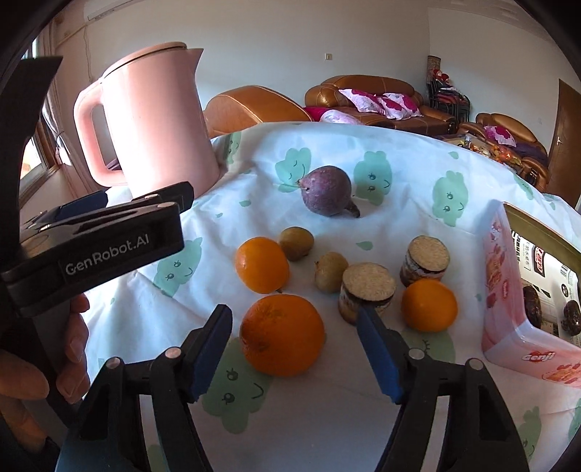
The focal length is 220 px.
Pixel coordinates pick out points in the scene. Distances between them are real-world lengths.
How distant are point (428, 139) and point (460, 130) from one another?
334.0 centimetres

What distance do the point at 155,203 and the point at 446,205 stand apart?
260mm

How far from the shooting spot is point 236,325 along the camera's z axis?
5.50 inches

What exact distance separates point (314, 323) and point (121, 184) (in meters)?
0.322

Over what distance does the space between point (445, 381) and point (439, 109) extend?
418.5 centimetres

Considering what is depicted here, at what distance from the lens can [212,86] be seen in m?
1.566

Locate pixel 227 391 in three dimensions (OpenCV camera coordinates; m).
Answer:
(-0.038, 0.082, 0.107)

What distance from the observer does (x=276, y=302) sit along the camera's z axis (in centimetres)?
11.6

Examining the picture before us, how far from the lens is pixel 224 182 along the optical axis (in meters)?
0.284

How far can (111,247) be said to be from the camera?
0.062m

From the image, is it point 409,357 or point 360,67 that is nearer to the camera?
point 409,357

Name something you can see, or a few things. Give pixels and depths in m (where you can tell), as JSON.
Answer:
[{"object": "pink kettle", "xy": [156, 123], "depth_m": 0.187}, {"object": "open pink Genji box", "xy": [508, 309]}, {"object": "purple passion fruit", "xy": [325, 191], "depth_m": 0.185}, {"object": "table", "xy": [399, 163], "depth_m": 0.210}]

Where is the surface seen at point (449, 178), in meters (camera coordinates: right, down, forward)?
(0.169, -0.077, 0.189)

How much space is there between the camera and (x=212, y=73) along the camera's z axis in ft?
4.842

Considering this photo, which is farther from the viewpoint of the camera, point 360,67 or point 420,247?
point 360,67

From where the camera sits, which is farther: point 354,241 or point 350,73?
point 350,73

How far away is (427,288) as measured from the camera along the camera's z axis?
11.8 centimetres

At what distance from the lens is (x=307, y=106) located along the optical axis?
6.957 feet
